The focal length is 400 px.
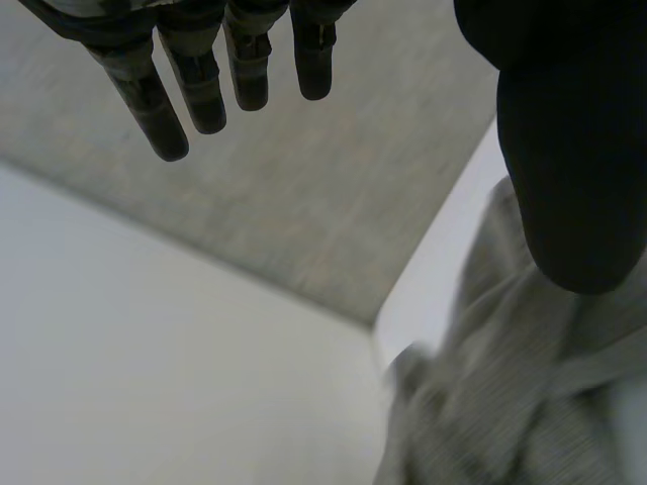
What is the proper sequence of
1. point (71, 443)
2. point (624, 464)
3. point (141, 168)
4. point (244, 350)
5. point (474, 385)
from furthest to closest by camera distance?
1. point (141, 168)
2. point (244, 350)
3. point (71, 443)
4. point (474, 385)
5. point (624, 464)

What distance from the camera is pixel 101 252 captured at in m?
0.528

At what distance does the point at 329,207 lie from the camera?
0.615 metres

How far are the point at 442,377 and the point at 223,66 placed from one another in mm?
485

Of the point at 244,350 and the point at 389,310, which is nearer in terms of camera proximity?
the point at 244,350

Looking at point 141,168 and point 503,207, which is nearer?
point 503,207

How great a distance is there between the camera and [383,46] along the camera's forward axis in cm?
54.5

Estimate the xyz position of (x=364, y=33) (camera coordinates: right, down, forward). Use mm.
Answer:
(55, -291, 540)

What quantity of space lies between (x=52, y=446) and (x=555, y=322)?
15.87 inches

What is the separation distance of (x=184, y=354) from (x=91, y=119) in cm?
37.1

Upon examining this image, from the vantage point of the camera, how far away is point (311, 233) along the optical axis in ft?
2.060

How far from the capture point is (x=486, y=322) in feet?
0.913

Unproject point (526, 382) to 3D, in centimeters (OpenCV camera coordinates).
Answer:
(12.0, 8.1, 23.4)

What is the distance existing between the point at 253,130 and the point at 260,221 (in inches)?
5.40

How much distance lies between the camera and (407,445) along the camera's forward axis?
9.60 inches

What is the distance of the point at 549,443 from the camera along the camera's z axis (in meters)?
0.212

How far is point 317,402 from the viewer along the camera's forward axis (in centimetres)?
48.7

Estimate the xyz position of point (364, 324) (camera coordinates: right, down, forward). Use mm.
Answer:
(67, 133, 671)

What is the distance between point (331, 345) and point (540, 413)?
1.222 feet

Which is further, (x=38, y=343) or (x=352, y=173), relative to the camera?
(x=352, y=173)

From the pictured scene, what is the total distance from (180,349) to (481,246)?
348 mm

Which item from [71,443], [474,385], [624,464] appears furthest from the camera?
[71,443]

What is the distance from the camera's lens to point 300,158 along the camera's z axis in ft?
1.937
